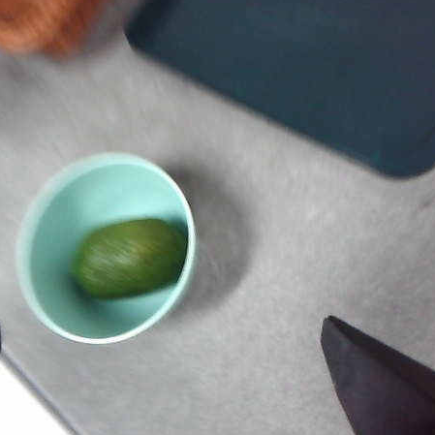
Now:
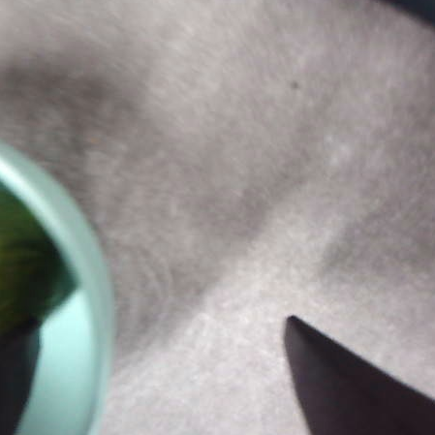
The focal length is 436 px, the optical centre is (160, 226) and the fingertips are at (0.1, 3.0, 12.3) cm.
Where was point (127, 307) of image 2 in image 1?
[200, 282]
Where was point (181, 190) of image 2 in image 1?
[235, 225]
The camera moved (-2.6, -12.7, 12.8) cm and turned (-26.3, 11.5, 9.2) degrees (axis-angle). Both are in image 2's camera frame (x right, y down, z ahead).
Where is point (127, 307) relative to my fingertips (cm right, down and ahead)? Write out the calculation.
Same point in image 1: (200, 282)
Lens distortion: small
With the camera's turn undone = (200, 282) rotated by (26.3, -11.5, -9.2) degrees = (103, 76)
Shift in y = 76 − 307 = -231 px
Pixels from centre = 76 − 226 = -150 px
Depth = (focal length × move down − pixels from centre × move ahead) ÷ shift = (436 × (-12.7) − (-150) × 12.8) ÷ (-231) = (-5537.2 − (-1920)) ÷ (-231) = -3617.2 ÷ (-231) = 15.7 cm
Right of the camera = (x − centre x) × depth ÷ focal length = (127 − 160) × 15.7 ÷ 436 = -1.2 cm
Down from the camera = (y − centre y) × depth ÷ focal length = (307 − 226) × 15.7 ÷ 436 = 2.9 cm
From the fingertips = (right, down, depth) − fingertips = (-1.2, 2.9, 15.7) − (0.1, 3.0, 12.3) = (-1.3, -0.1, 3.4) cm
Is that point where the fingertips would close? no
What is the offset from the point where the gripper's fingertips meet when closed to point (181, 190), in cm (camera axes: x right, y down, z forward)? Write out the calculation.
Same point in image 1: (235, 225)
Lens distortion: small
With the camera's turn undone = (235, 225) rotated by (26.3, -11.5, -9.2) degrees = (130, 5)
Shift in y = 5 − 190 = -185 px
Pixels from centre = 5 − 226 = -221 px
Depth = (focal length × move down − pixels from centre × move ahead) ÷ shift = (436 × (-12.7) − (-221) × 12.8) ÷ (-185) = (-5537.2 − (-2828.8)) ÷ (-185) = -2708.4 ÷ (-185) = 14.6 cm
Right of the camera = (x − centre x) × depth ÷ focal length = (181 − 160) × 14.6 ÷ 436 = 0.7 cm
Down from the camera = (y − centre y) × depth ÷ focal length = (190 − 226) × 14.6 ÷ 436 = -1.2 cm
From the fingertips = (right, down, depth) − fingertips = (0.7, -1.2, 14.6) − (0.1, 3.0, 12.3) = (0.6, -4.2, 2.3) cm
Is that point where the fingertips would close? no
